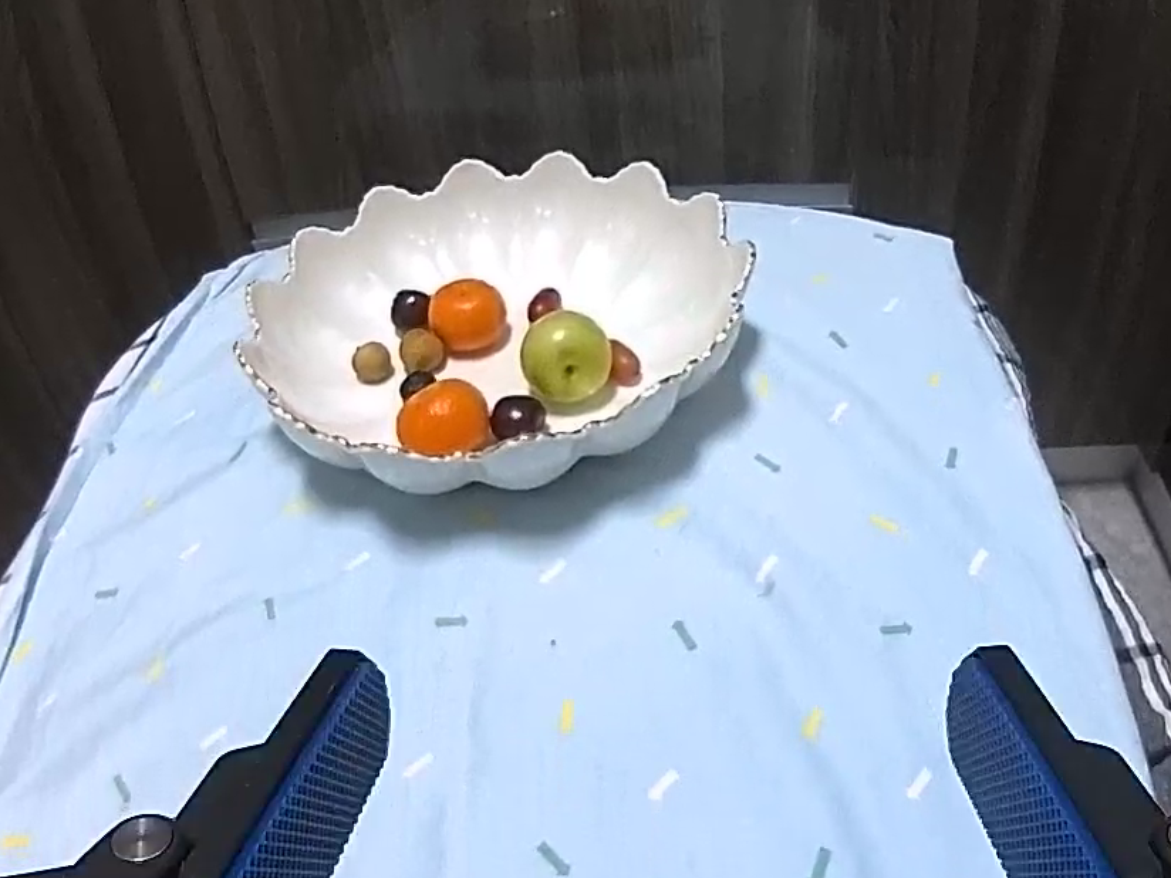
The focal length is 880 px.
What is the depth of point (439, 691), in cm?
34.2
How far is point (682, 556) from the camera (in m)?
0.394
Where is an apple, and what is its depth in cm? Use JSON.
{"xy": [566, 357], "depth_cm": 44.4}
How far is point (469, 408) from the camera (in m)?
0.419
